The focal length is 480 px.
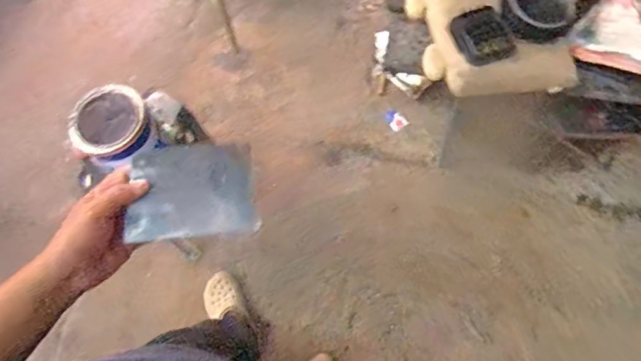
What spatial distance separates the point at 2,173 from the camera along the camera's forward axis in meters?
1.846

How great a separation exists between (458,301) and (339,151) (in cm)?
65.3

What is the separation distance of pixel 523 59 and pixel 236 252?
100.3cm

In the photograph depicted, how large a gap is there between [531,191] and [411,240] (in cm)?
41.1

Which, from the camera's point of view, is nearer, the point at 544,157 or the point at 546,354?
the point at 546,354

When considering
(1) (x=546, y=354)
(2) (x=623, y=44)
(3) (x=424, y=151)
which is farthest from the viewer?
(3) (x=424, y=151)

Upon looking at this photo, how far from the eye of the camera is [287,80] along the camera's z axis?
1847 millimetres

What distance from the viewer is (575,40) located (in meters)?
1.211

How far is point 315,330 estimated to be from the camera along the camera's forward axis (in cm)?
152.0

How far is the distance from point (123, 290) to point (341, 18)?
1.298 meters

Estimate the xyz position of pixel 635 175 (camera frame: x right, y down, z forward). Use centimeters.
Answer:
(104.4, -1.8, 158.2)

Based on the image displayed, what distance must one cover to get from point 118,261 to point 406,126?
133.6 cm

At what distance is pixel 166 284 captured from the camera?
153.6 cm

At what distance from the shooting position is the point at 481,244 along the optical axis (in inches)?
58.61

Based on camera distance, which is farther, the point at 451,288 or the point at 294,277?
the point at 294,277

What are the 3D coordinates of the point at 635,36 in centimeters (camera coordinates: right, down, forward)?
(73.4, -33.6, 111.2)

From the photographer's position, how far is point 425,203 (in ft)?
5.225

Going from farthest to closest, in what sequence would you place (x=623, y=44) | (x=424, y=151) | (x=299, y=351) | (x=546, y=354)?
(x=424, y=151) → (x=299, y=351) → (x=546, y=354) → (x=623, y=44)

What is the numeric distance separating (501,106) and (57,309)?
1.477 metres

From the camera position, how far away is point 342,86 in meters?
1.808

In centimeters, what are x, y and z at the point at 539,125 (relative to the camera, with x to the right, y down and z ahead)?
(71.7, -18.0, 156.5)

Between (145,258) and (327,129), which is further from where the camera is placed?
(327,129)

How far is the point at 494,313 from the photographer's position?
1.376 metres
